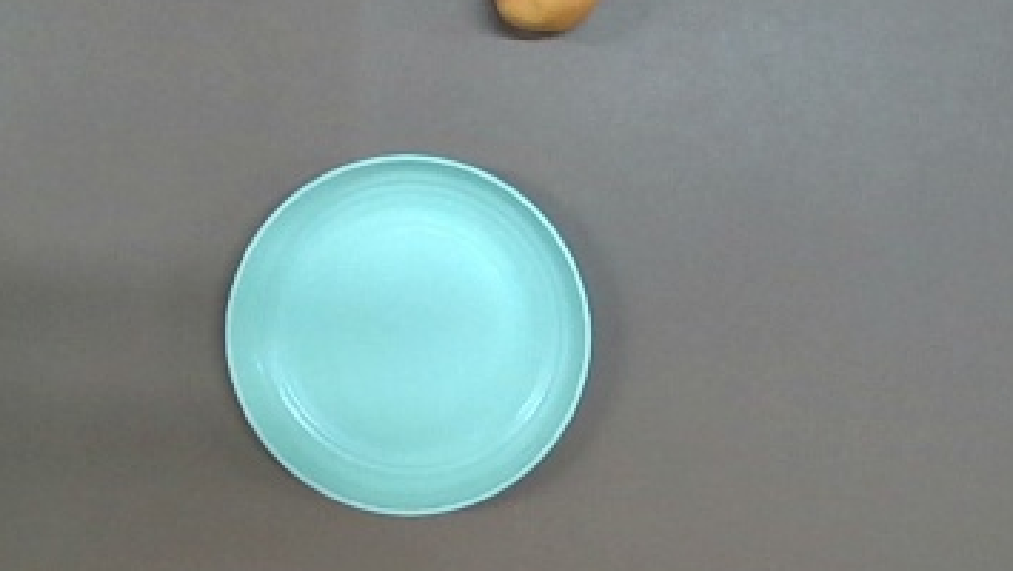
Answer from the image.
The breadth of the plate near x=412, y=318 is about 19.9cm.
The scene depth at the plate near x=412, y=318 is 61.3cm.
